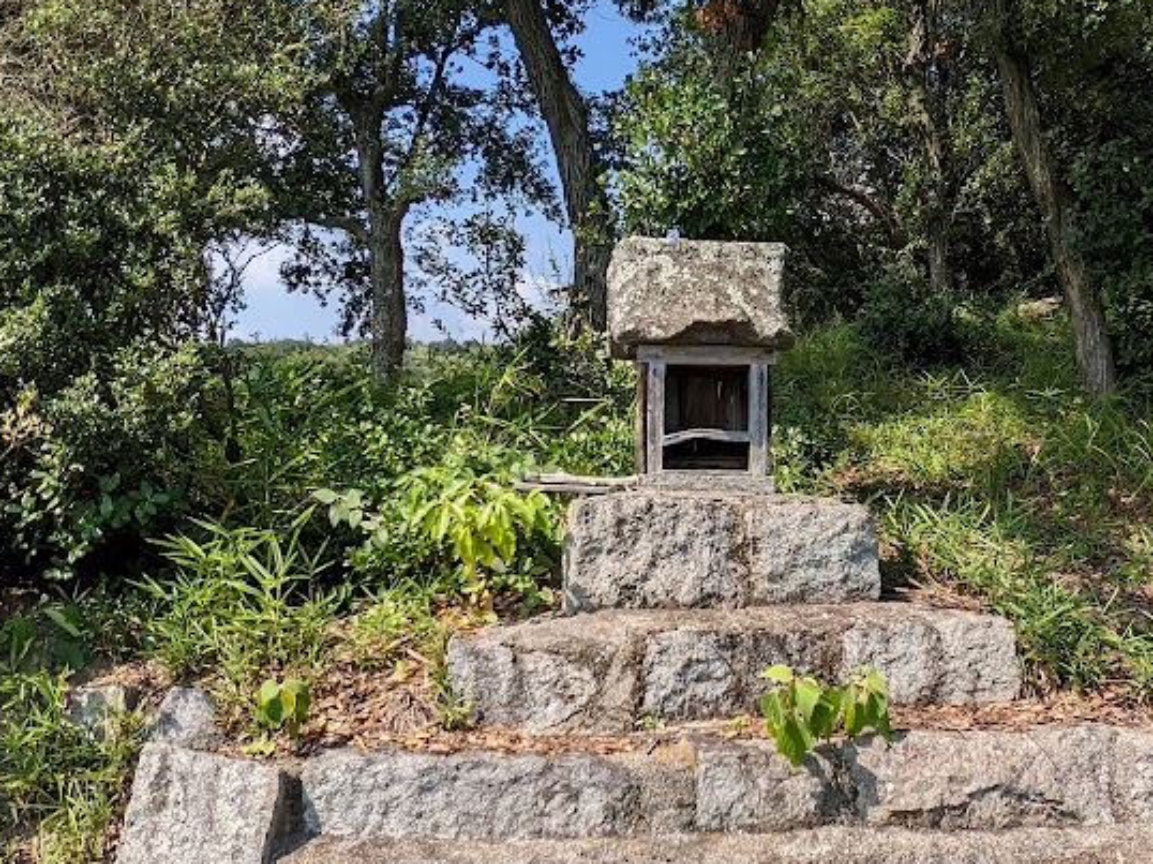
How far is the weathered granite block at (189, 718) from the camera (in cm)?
313.3
